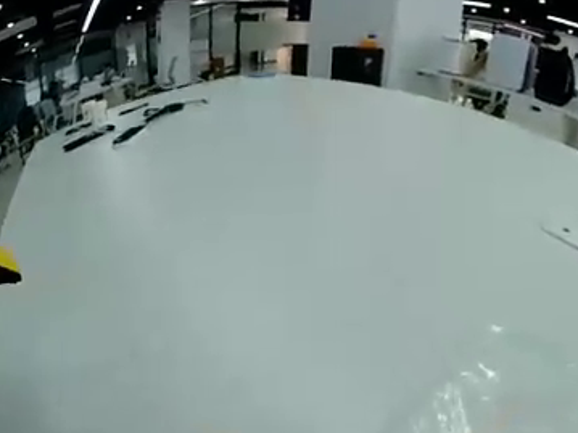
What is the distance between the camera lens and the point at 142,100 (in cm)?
136.6

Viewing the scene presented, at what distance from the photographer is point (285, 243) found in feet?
1.045

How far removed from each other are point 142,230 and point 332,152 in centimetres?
31.6

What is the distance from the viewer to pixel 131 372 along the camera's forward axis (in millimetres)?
200

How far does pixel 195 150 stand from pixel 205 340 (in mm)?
441

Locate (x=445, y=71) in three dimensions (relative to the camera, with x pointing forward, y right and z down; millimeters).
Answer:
(2143, 1039, -1106)

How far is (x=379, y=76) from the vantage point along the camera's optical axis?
231.2cm

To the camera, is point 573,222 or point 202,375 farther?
point 573,222

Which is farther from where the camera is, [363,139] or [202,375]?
[363,139]

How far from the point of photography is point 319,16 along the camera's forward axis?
257.7cm

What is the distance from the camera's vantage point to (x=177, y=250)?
32.2 cm

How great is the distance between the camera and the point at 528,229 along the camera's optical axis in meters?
0.330

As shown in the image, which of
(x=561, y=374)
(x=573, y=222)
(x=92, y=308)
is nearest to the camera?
(x=561, y=374)

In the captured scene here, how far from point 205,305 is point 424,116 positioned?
769 millimetres

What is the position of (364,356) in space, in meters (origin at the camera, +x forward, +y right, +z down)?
(0.200, 0.046, 0.089)

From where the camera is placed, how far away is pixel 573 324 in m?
0.198

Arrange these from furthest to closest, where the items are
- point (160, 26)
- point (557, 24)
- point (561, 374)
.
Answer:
point (160, 26) > point (557, 24) > point (561, 374)

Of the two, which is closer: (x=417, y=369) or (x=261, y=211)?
(x=417, y=369)

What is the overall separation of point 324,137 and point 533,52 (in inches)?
78.55

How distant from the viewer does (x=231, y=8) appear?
18.188 feet

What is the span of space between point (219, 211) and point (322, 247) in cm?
13.6

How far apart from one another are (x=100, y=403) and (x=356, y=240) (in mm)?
256

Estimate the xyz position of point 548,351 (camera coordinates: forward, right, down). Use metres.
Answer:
(0.180, 0.185, 0.093)
